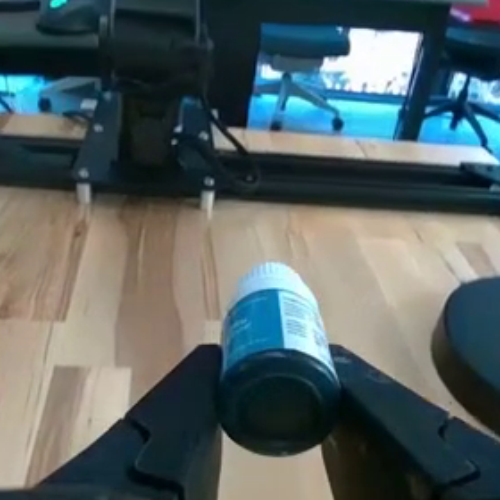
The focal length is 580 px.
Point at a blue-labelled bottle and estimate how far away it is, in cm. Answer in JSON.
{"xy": [274, 365], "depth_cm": 8.6}
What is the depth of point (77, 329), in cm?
35.9
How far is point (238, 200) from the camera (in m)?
0.523
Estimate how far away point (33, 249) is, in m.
0.427
